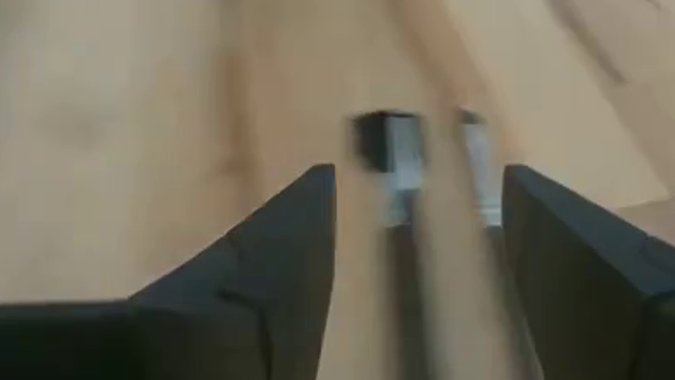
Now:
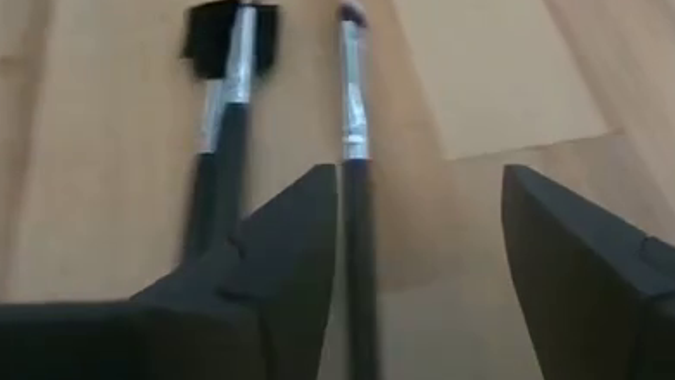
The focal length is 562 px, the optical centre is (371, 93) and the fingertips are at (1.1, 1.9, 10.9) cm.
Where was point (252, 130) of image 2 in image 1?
[419, 209]
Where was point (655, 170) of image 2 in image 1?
out of view
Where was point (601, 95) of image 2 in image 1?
[662, 169]
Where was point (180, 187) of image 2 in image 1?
[377, 253]
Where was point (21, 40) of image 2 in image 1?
[230, 148]
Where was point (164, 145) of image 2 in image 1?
[358, 223]
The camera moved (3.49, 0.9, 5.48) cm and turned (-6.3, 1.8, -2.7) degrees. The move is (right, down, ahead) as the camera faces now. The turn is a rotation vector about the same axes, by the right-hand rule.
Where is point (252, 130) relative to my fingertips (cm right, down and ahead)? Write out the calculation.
Match in image 1: (419, 209)
Lens distortion: small
Corrected for the turn = (419, 209) rotated by (6.3, -1.8, 2.7) degrees = (397, 147)
Parallax in x = 397 - 252 = 145 px
Pixels from centre = 397 - 371 = 26 px
Depth = (focal length * move right - pixels from centre * move ahead) / parallax = (562 * 3.49 - 26 * 5.48) / 145 = (1961.38 - 142.48) / 145 = 1818.9 / 145 = 12.5 cm
Right of the camera = (x - centre x) * depth / focal length = (252 - 371) * 12.5 / 562 = -2.6 cm
Down from the camera = (y - centre y) * depth / focal length = (130 - 93) * 12.5 / 562 = 0.8 cm
From the fingertips = (right, down, depth) - fingertips = (-2.6, 0.8, 12.5) - (1.1, 1.9, 10.9) = (-3.7, -1.1, 1.6) cm
Would the fingertips close on that exact spot? no
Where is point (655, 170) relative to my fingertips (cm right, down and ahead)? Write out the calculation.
Match in image 1: out of view, so can't triangulate
Depth: about 12.8 cm
Right of the camera = (x - centre x) * depth / focal length = (655 - 371) * 12.8 / 562 = 6.5 cm
Down from the camera = (y - centre y) * depth / focal length = (170 - 93) * 12.8 / 562 = 1.8 cm
From the fingertips = (right, down, depth) - fingertips = (6.5, 1.8, 12.8) - (1.1, 1.9, 10.9) = (5.4, -0.1, 1.9) cm
Would the fingertips close on that exact spot? no
